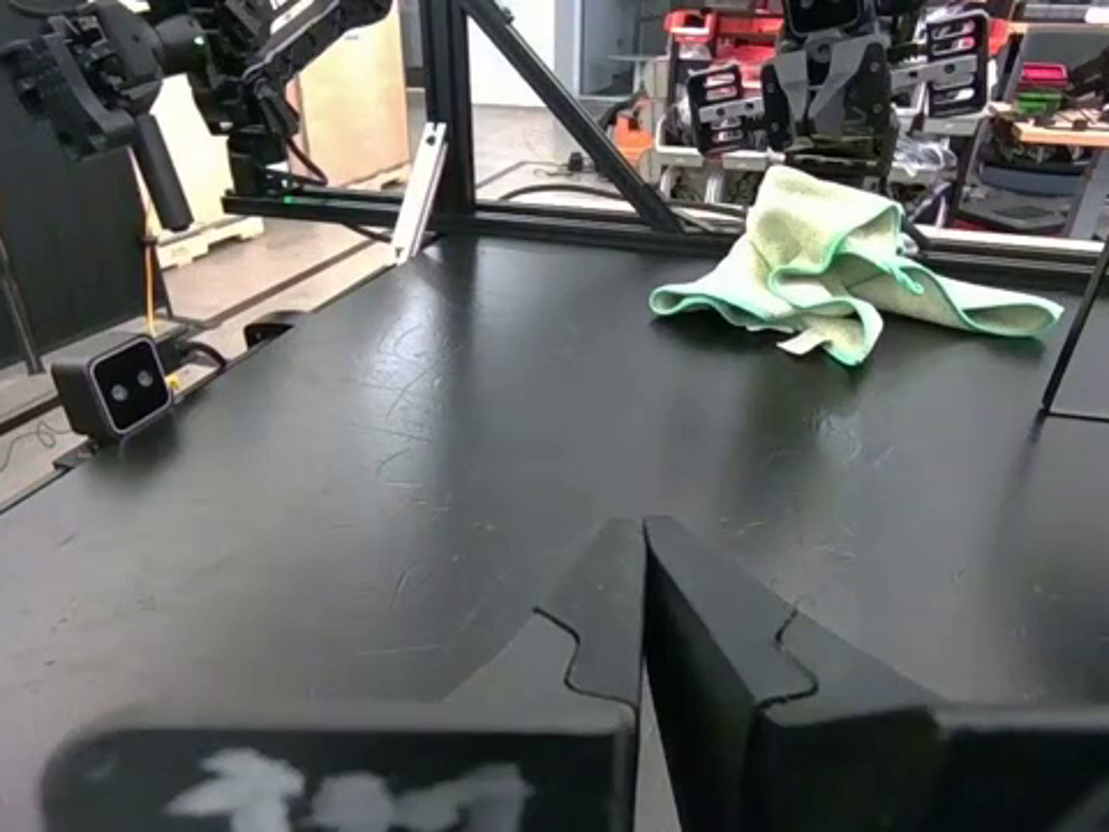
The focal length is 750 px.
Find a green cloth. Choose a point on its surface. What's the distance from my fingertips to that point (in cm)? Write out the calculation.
Where the fingertips would meet: at (636, 546), depth ~ 10.9 cm
Green cloth: at (816, 273), depth ~ 53.7 cm
Forward = object depth - fingertip depth = 53.7 - 10.9 = 42.8 cm
Right of the fingertips ~ 17.2 cm
Down from the fingertips ~ -12.3 cm
Distance = sqrt(forward**2 + right**2 + down**2) = sqrt(42.8**2 + 17.2**2 + (-12.3)**2) = 47.7 cm
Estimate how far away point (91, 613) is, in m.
0.29
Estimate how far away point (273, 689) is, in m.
0.26
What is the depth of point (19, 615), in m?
0.29
